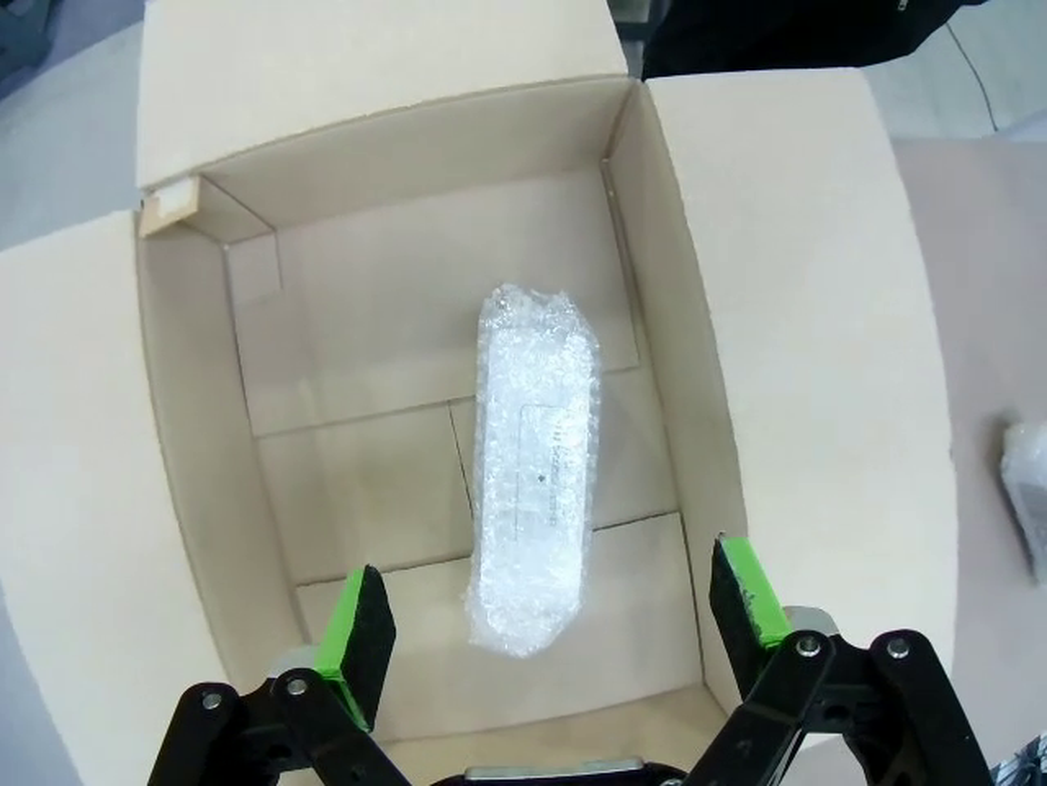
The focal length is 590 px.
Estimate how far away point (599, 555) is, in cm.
34.7
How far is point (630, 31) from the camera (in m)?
1.135
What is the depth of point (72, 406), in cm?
22.8
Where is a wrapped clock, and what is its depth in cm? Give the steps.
Location: (537, 469)
Opposite edges: (529, 656), (541, 294)
Apparent size = √((541 − 529)² + (656 − 294)²) = 362 px
Real size ≈ 17.0 cm
Distance = focal length × real size / apparent size = 590 × 17.0 / 362 = 27.7 cm
